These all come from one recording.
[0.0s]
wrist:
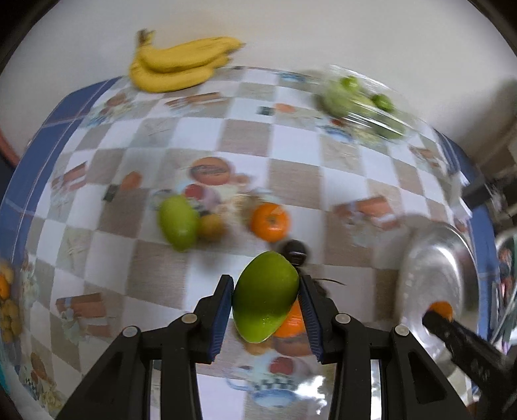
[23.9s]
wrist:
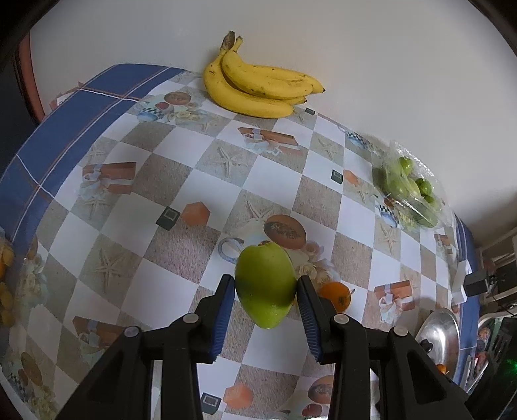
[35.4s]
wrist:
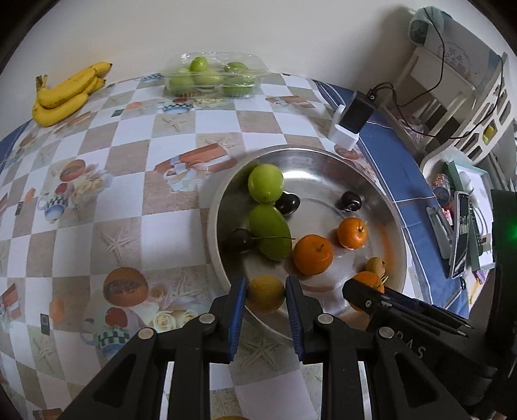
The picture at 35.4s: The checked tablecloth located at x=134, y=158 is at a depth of 0.228 metres.
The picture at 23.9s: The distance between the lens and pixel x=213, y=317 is 0.074 metres.
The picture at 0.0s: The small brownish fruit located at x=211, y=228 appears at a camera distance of 0.182 metres.
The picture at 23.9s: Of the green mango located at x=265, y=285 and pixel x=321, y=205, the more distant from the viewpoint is pixel x=321, y=205.
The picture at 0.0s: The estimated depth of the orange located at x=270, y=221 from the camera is 0.178 metres.
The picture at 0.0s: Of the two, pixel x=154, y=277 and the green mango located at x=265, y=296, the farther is pixel x=154, y=277.
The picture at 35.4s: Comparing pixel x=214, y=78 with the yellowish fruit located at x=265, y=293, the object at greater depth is pixel x=214, y=78.
